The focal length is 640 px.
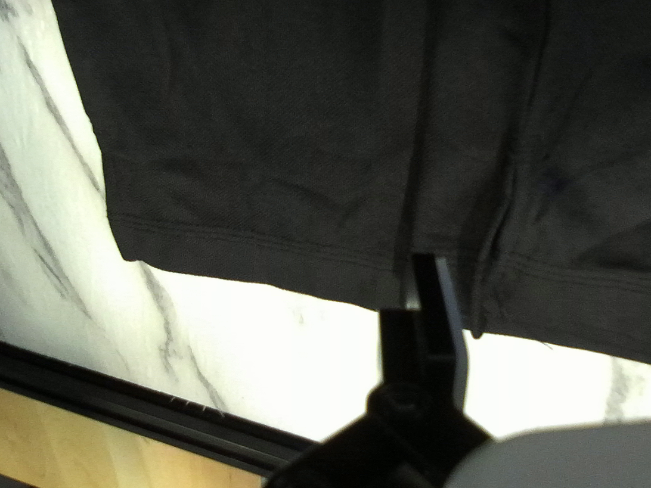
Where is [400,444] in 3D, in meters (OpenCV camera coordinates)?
(0.011, 0.030, 0.094)

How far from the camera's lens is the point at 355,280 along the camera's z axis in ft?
0.77

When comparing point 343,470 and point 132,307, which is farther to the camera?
point 132,307

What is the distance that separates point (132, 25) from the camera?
20.9cm

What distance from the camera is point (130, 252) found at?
10.46 inches

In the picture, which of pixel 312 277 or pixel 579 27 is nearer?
pixel 579 27

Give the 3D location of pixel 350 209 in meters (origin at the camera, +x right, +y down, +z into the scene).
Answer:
(0.009, -0.012, 0.219)

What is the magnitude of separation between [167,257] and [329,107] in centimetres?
9.9

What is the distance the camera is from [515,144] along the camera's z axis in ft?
0.61

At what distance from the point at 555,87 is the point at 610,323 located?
8.1 centimetres

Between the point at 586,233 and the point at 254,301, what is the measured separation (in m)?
0.13

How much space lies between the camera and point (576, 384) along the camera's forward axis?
0.745ft

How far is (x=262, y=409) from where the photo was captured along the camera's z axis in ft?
0.99

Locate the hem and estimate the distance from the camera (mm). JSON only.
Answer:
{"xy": [256, 244], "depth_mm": 242}

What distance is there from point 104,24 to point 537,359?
0.18 meters

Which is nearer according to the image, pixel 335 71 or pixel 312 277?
pixel 335 71

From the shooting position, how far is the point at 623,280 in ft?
0.64

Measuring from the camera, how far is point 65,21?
216mm
